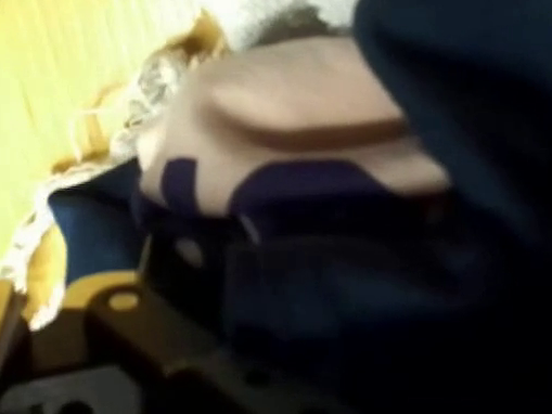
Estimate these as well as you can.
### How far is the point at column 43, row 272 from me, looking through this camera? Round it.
roughly 24 cm

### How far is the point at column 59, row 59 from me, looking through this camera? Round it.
roughly 20 cm

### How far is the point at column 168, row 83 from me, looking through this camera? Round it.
roughly 19 cm

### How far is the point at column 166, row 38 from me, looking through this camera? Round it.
roughly 19 cm

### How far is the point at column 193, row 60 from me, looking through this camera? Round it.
roughly 19 cm

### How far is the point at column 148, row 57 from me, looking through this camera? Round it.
roughly 19 cm

